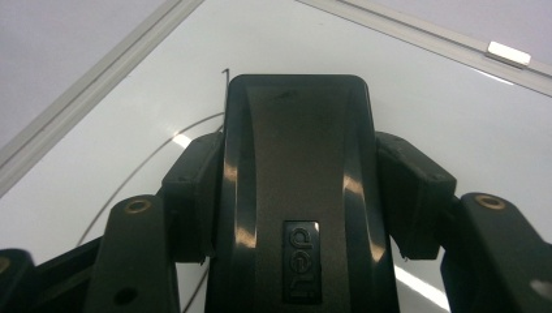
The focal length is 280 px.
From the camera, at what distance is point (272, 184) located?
77 mm

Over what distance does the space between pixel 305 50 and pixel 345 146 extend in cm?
8.6

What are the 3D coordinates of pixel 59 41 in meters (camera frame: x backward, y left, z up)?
(-0.167, 0.129, 0.068)

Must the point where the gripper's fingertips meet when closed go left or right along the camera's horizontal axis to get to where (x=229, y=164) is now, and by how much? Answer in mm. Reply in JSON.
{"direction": "left", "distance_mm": 22}

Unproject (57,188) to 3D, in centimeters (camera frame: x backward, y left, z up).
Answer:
(-12.2, 9.4, -1.4)

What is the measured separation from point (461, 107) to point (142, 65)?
0.524ft

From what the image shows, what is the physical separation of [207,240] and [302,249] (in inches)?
0.94

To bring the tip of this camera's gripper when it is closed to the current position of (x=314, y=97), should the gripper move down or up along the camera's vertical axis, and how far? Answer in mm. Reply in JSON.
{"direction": "up", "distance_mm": 24}

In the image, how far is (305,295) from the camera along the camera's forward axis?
0.066 metres

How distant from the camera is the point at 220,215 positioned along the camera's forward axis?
7.5 centimetres

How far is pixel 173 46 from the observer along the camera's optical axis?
0.154 metres

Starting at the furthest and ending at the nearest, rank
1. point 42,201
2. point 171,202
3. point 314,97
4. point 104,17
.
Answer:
point 104,17 → point 42,201 → point 314,97 → point 171,202

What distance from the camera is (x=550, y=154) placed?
12.1 centimetres

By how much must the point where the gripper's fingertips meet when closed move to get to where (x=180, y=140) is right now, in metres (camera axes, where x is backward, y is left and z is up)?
(-0.018, 0.053, 0.014)

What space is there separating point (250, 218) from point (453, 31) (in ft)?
0.482

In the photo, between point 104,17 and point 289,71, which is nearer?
point 289,71

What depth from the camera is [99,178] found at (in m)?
0.123

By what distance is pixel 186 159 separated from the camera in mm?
76

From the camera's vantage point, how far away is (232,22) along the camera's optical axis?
0.521ft

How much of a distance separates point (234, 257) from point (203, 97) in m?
0.092

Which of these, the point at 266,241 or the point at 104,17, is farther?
the point at 104,17

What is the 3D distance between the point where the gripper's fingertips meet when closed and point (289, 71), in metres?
0.059

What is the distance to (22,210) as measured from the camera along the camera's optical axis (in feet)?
0.386

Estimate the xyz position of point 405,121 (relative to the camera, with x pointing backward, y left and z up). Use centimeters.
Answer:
(-13.0, -6.0, 1.6)

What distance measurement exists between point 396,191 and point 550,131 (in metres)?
0.105

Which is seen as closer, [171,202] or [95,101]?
[171,202]

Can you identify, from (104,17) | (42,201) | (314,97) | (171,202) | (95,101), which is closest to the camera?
(171,202)
